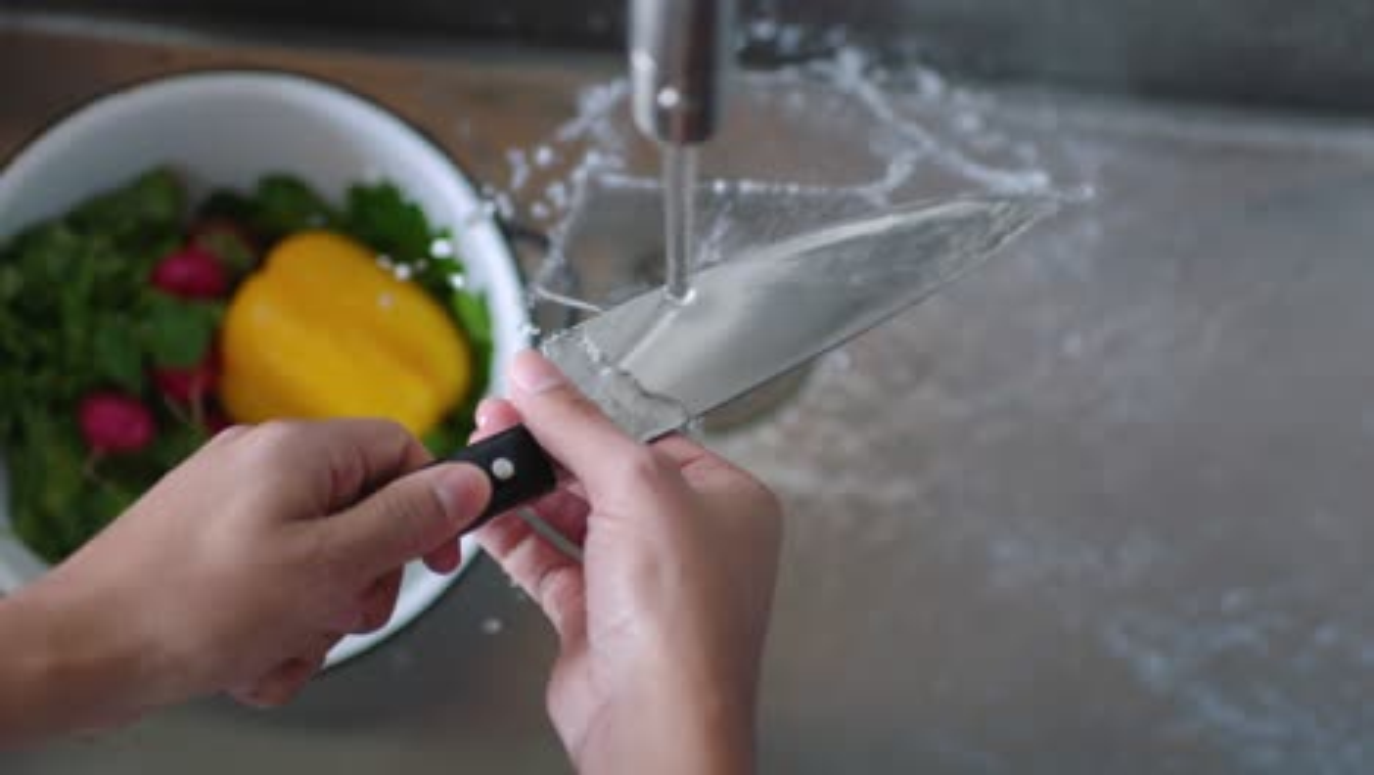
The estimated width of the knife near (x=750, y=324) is 4.3 cm.
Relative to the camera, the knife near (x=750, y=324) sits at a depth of 81.6 cm.
